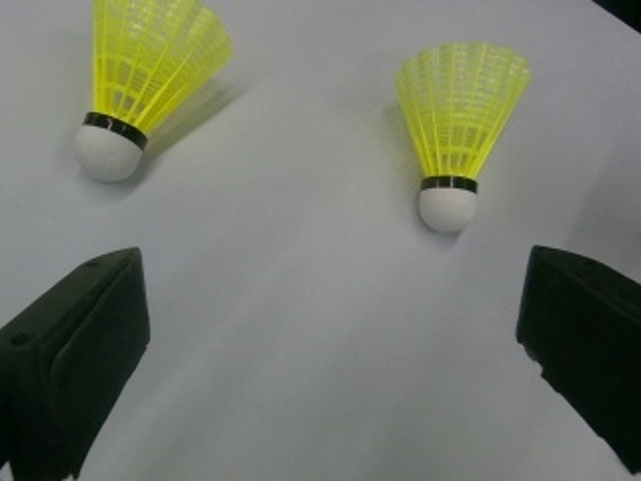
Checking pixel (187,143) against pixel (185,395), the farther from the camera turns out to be pixel (187,143).
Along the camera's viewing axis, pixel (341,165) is 23 centimeters out.
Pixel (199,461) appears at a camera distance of 16 centimeters.
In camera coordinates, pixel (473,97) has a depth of 20 centimeters.
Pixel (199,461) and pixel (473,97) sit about 19 centimeters from each other.
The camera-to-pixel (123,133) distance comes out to 17 centimeters.
